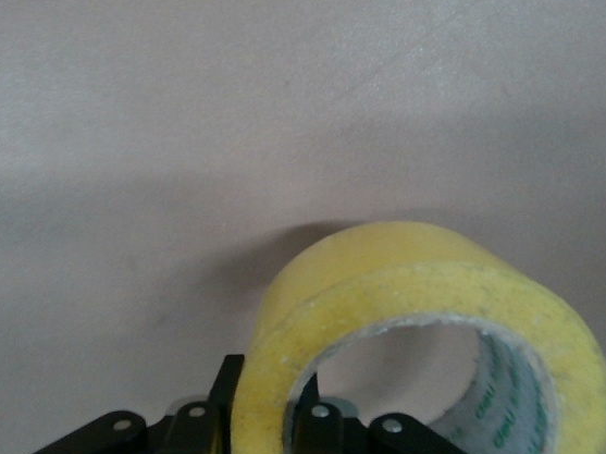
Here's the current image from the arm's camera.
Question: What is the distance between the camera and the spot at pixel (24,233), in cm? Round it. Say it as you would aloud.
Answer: Eighteen centimetres.

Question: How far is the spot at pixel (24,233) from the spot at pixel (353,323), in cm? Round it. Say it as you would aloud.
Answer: Sixteen centimetres.

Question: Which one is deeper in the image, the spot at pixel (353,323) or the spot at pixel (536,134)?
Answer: The spot at pixel (536,134).

